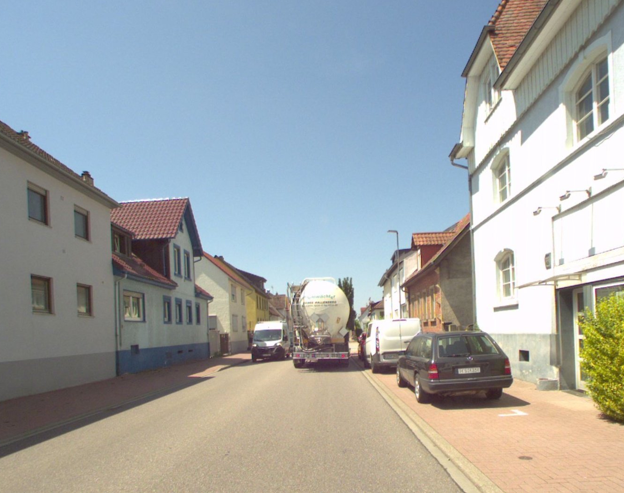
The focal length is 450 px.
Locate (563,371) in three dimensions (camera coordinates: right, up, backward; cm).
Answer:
(562, -274, -962)

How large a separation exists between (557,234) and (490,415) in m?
4.77

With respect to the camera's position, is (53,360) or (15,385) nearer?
(15,385)

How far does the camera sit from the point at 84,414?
373 inches

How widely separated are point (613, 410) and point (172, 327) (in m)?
22.2

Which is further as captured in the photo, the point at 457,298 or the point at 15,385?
the point at 457,298

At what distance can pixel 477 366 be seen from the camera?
27.6 feet

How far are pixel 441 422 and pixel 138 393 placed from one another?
9.49 m

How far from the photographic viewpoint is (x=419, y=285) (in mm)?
26851

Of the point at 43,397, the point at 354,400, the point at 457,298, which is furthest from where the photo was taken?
the point at 457,298

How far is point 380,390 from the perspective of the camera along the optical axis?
1148 centimetres

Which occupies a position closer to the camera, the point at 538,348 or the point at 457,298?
the point at 538,348

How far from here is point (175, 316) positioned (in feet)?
83.3

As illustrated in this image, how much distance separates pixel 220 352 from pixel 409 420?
2994cm

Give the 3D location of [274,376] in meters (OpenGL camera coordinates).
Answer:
(-1.42, -4.80, -16.54)

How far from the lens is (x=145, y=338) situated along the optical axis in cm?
2106

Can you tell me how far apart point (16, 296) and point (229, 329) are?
27.6 meters

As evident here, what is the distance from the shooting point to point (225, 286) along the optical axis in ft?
132

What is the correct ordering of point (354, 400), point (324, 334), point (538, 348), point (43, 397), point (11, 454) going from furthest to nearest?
point (324, 334)
point (43, 397)
point (538, 348)
point (354, 400)
point (11, 454)

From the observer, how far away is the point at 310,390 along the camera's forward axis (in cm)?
1179

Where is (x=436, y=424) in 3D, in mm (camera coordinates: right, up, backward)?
(2015, -2798, -6841)

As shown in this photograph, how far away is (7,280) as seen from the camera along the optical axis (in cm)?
1236

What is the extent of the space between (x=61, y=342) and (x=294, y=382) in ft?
24.8
